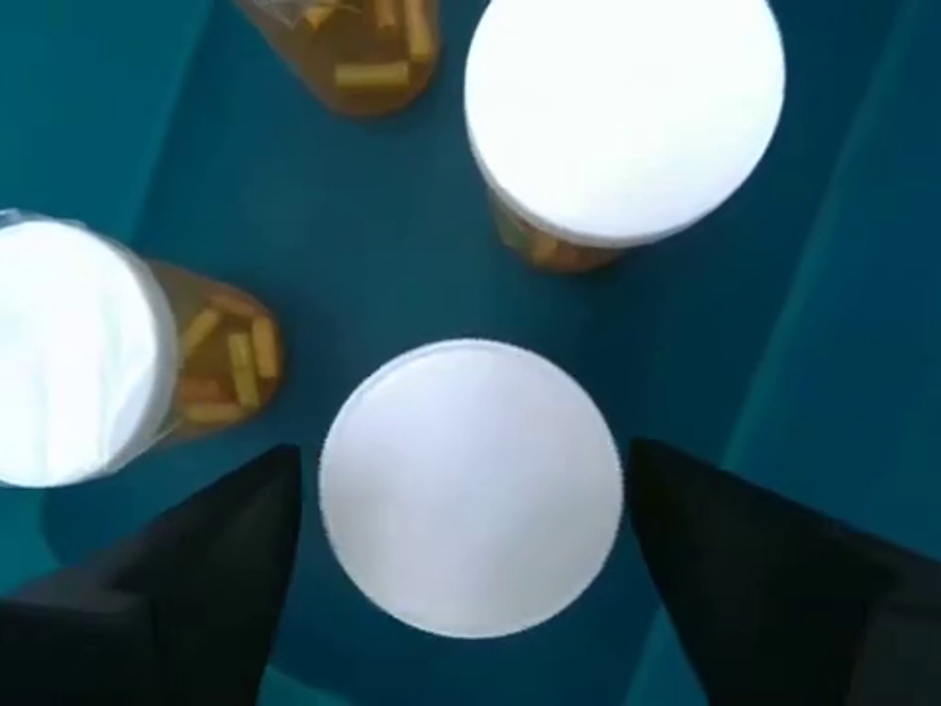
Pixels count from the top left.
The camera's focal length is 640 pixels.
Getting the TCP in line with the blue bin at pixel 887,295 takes 88 mm to the right and 24 mm up.
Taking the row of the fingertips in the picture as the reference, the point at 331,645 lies below it.
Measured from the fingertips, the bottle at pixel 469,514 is 17 mm away.
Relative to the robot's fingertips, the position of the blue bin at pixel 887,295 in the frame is higher.
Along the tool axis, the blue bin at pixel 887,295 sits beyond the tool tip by 28 mm.
